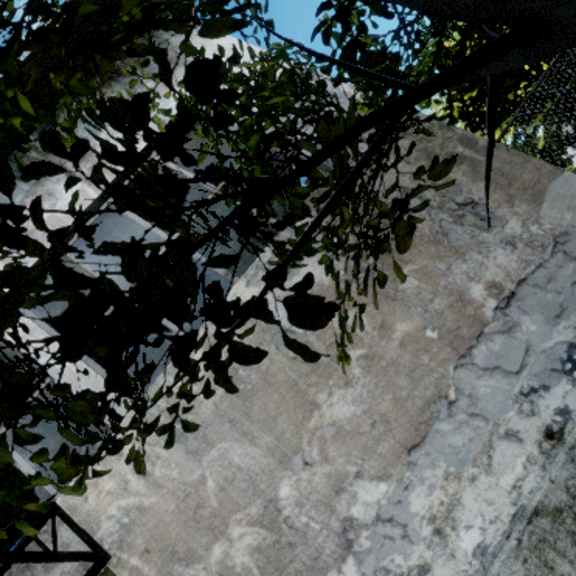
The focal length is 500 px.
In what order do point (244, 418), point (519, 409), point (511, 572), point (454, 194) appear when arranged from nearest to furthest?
1. point (511, 572)
2. point (519, 409)
3. point (244, 418)
4. point (454, 194)

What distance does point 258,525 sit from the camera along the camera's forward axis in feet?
15.3

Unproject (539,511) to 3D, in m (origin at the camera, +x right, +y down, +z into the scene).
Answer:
(2.28, 2.02, 3.98)

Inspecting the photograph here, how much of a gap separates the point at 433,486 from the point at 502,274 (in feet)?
7.98

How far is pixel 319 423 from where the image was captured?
16.5 ft

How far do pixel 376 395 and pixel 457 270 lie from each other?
5.53ft

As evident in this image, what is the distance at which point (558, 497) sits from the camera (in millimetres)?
3992

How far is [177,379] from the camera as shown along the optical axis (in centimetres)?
316

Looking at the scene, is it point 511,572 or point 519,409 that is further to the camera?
point 519,409

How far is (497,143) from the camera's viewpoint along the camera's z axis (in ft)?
20.1

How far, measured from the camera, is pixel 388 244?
2.91m

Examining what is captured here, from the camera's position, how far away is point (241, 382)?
5514 millimetres

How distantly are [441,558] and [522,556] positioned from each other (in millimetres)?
715

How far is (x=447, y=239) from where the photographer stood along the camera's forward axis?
223 inches

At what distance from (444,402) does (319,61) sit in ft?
11.6

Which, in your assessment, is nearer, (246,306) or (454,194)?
(246,306)

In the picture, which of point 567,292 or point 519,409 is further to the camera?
point 567,292

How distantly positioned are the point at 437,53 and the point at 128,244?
3.11 metres

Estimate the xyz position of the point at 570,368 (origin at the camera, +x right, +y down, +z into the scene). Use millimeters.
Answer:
(2820, 788, 4538)

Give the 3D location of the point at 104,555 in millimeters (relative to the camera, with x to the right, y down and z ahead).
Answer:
(-1806, 2674, 4902)

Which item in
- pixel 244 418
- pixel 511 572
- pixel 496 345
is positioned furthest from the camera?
pixel 244 418

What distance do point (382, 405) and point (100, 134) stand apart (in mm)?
5921

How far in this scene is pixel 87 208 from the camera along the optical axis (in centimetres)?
753
